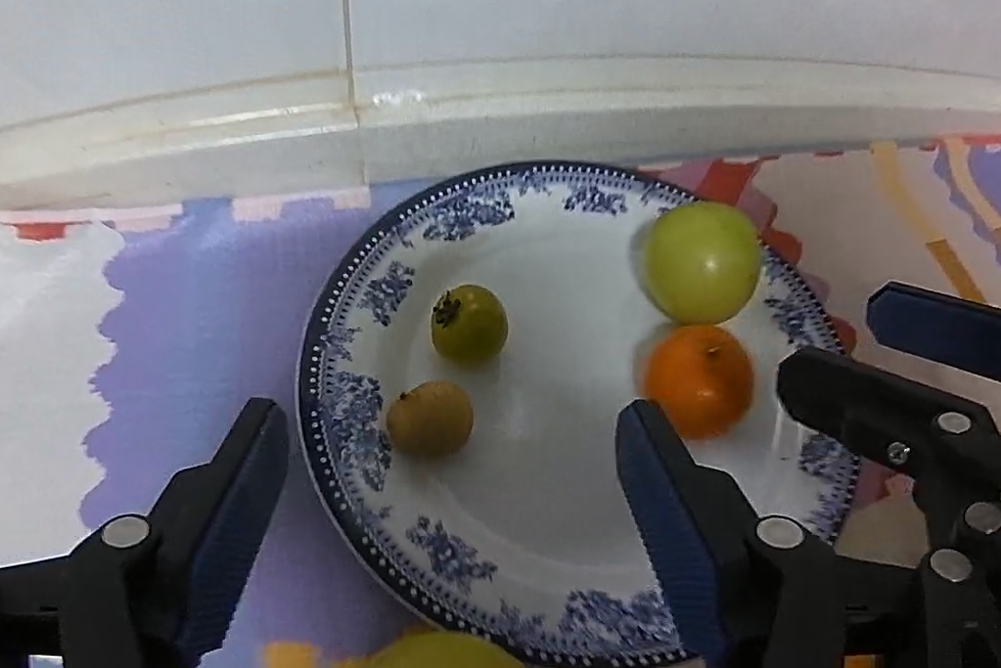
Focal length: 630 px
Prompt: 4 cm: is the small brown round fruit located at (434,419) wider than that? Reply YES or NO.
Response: NO.

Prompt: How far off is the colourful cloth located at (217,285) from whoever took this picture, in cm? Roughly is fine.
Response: Approximately 25 cm.

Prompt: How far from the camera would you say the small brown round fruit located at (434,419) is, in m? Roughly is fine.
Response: Approximately 0.20 m.

